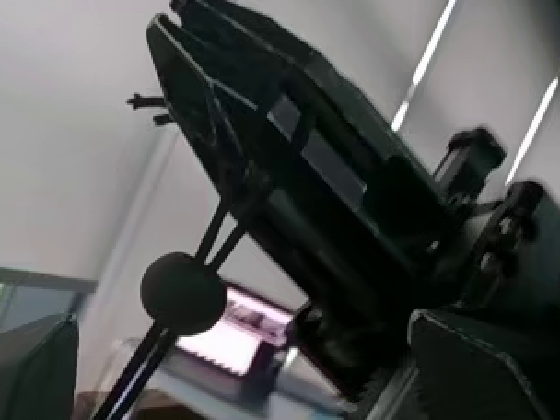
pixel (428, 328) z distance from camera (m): 0.105
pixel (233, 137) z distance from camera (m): 0.138
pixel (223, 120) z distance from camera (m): 0.137
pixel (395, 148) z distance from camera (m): 0.147
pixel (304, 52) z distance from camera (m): 0.141
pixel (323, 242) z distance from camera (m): 0.145
